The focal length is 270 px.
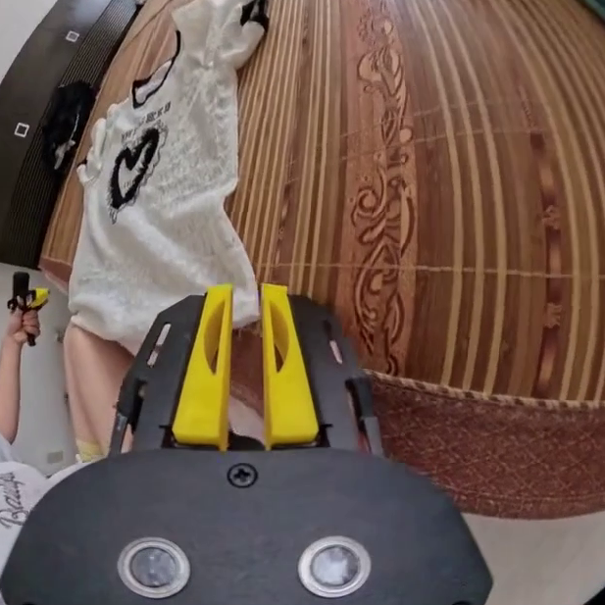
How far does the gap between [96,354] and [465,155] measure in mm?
688

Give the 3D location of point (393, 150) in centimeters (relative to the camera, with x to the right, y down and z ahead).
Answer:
(7.1, -10.7, 17.9)

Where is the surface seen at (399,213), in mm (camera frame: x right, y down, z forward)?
(68, -58, 179)

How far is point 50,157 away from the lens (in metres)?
0.945

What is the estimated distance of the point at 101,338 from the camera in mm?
509

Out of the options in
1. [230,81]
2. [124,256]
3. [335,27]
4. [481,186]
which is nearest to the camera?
[481,186]

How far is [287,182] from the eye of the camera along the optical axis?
0.247 m

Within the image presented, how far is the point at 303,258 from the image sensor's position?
0.753 ft

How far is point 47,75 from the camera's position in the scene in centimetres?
83.5

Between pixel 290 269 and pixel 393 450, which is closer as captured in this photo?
pixel 393 450

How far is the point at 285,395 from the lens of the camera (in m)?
0.072

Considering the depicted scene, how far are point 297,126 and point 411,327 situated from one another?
0.710 ft

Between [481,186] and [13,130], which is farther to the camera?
[13,130]

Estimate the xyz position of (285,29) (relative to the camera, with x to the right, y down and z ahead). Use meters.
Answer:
(-0.003, -0.375, 0.265)

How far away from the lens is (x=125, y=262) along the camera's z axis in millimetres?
426

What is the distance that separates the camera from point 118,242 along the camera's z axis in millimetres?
446

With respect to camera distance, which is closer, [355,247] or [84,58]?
[355,247]

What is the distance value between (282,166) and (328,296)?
0.466 feet

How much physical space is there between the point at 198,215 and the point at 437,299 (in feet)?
0.912

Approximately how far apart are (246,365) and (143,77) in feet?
2.851

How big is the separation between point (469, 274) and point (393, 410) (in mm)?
96

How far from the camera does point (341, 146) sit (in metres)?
0.208

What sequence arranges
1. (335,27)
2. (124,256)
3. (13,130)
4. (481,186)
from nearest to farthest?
1. (481,186)
2. (335,27)
3. (124,256)
4. (13,130)
